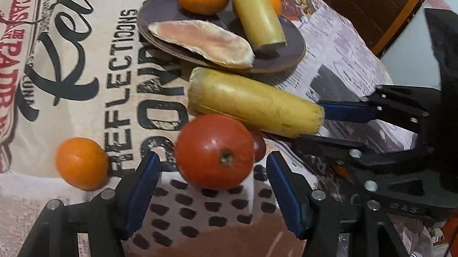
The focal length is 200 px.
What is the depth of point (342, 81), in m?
0.221
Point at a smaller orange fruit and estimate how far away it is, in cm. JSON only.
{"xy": [81, 161], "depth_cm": 9.9}
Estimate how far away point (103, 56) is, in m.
0.170
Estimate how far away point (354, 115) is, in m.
0.143
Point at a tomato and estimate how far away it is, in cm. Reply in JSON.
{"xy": [214, 146], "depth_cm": 10.7}
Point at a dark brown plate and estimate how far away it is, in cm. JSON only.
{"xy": [161, 9], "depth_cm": 22.0}
